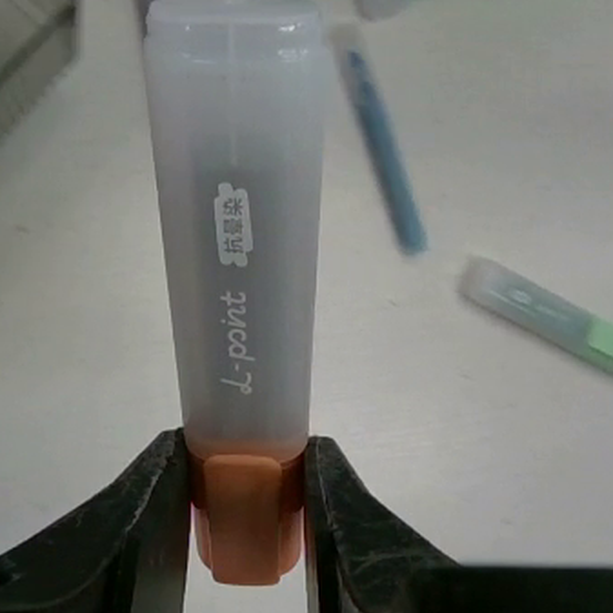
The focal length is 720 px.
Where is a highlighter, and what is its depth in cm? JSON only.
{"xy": [237, 222], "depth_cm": 10.6}
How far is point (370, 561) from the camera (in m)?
0.082
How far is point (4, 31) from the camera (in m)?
0.320
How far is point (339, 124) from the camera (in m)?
0.361
